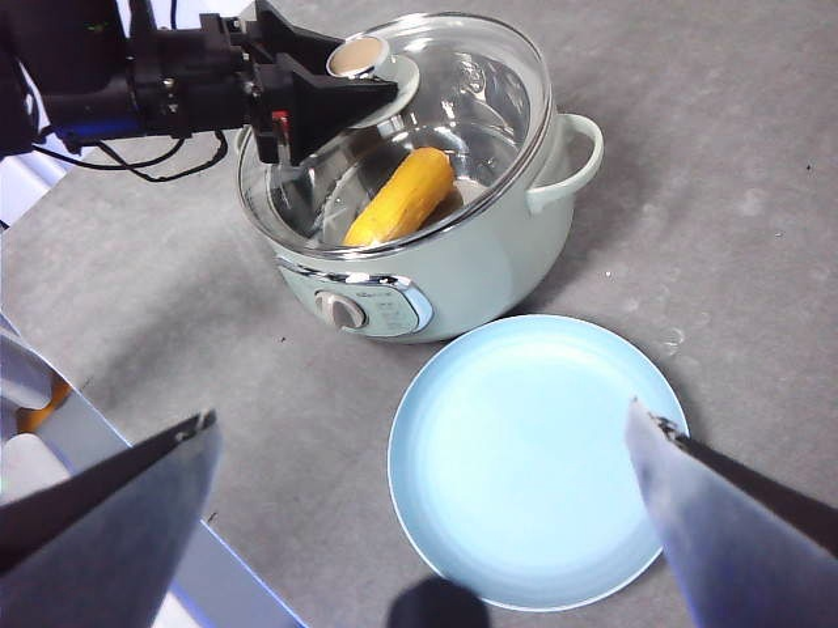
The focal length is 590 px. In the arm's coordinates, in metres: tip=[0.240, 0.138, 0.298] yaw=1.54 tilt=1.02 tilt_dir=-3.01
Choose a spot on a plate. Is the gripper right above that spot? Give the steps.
Plate: pixel (516, 493)
Where the gripper would land: (542, 625)
Gap right in the picture ≈ -0.007 m
Gap up in the picture ≈ 0.078 m
Picture right, in the arm's axes = (cos(yaw), sin(yaw)) = (cos(1.54), sin(1.54)) = (0.031, 1.000)
Picture up, in the arm's axes = (-sin(yaw), cos(yaw)) = (-1.000, 0.031)
Move = gap right * picture right + gap up * picture up = -0.007 * (0.031, 1.000) + 0.078 * (-1.000, 0.031) = (-0.078, -0.005) m
New position = tip + move = (0.240, 0.138) + (-0.078, -0.005) = (0.162, 0.133) m
Distance to move = sqrt((-0.078)^2 + (-0.005)^2) = 0.078 m
Lined up (within 0.02 m)? 0.078 >= 0.02, so no
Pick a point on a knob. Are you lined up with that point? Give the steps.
Knob: pixel (338, 310)
Where the gripper would land: (542, 625)
Gap right in the picture ≈ -0.117 m
Gap up in the picture ≈ 0.193 m
Picture right, in the arm's axes = (cos(yaw), sin(yaw)) = (cos(1.54), sin(1.54)) = (0.031, 1.000)
Picture up, in the arm's axes = (-sin(yaw), cos(yaw)) = (-1.000, 0.031)
Move = gap right * picture right + gap up * picture up = -0.117 * (0.031, 1.000) + 0.193 * (-1.000, 0.031) = (-0.197, -0.111) m
New position = tip + move = (0.240, 0.138) + (-0.197, -0.111) = (0.043, 0.027) m
Distance to move = sqrt((-0.197)^2 + (-0.111)^2) = 0.226 m
Lined up (within 0.02 m)? 0.226 >= 0.02, so no
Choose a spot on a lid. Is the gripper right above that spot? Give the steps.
Lid: pixel (478, 107)
Where the gripper would land: (542, 625)
Gap right in the picture ≈ -0.003 m
Gap up in the picture ≈ 0.371 m
Picture right, in the arm's axes = (cos(yaw), sin(yaw)) = (cos(1.54), sin(1.54)) = (0.031, 1.000)
Picture up, in the arm's axes = (-sin(yaw), cos(yaw)) = (-1.000, 0.031)
Move = gap right * picture right + gap up * picture up = -0.003 * (0.031, 1.000) + 0.371 * (-1.000, 0.031) = (-0.371, 0.009) m
New position = tip + move = (0.240, 0.138) + (-0.371, 0.009) = (-0.131, 0.147) m
Distance to move = sqrt((-0.371)^2 + 0.009^2) = 0.371 m
Lined up (within 0.02 m)? 0.371 >= 0.02, so no
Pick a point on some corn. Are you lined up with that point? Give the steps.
Corn: pixel (420, 182)
Where the gripper would land: (542, 625)
Gap right in the picture ≈ -0.053 m
Gap up in the picture ≈ 0.297 m
Picture right, in the arm's axes = (cos(yaw), sin(yaw)) = (cos(1.54), sin(1.54)) = (0.031, 1.000)
Picture up, in the arm's axes = (-sin(yaw), cos(yaw)) = (-1.000, 0.031)
Move = gap right * picture right + gap up * picture up = -0.053 * (0.031, 1.000) + 0.297 * (-1.000, 0.031) = (-0.299, -0.044) m
New position = tip + move = (0.240, 0.138) + (-0.299, -0.044) = (-0.059, 0.094) m
Distance to move = sqrt((-0.299)^2 + (-0.044)^2) = 0.302 m
Lined up (within 0.02 m)? 0.302 >= 0.02, so no
